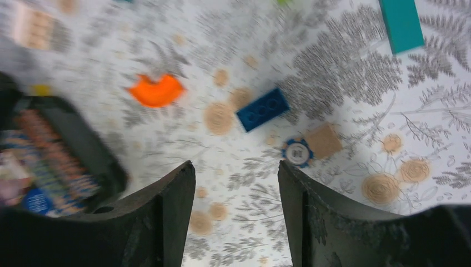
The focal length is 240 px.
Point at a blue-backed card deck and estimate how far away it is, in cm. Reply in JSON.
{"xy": [269, 107], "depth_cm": 29.5}
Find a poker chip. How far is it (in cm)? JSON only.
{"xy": [298, 154], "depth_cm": 30.5}
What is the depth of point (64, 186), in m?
0.378
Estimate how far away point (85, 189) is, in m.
0.361
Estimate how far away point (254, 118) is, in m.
0.307
